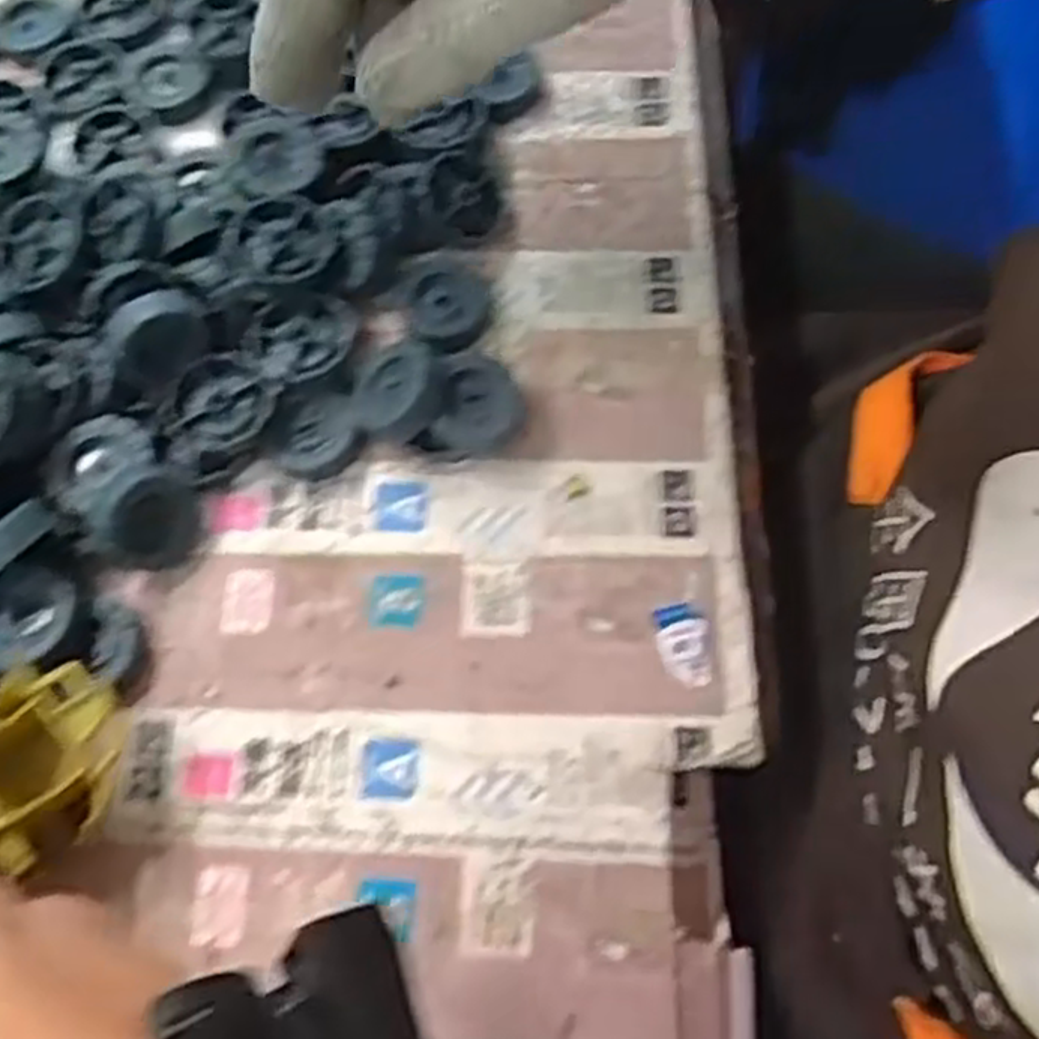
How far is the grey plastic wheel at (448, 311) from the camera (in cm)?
43.3
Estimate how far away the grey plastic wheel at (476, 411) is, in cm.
40.8
